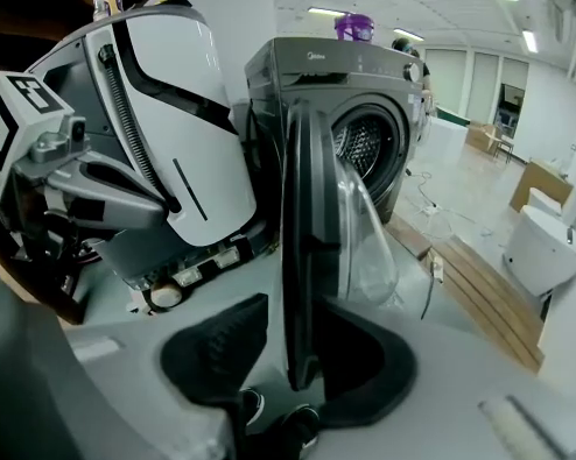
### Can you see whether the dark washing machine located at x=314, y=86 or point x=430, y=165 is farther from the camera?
Point x=430, y=165.

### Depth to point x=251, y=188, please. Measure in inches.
28.4 in.

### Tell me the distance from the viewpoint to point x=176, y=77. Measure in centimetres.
32.4 cm.

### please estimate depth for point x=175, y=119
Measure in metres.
0.380 m.

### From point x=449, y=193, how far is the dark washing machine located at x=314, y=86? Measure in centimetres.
212.6 cm.

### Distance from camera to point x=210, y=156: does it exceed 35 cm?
Yes.

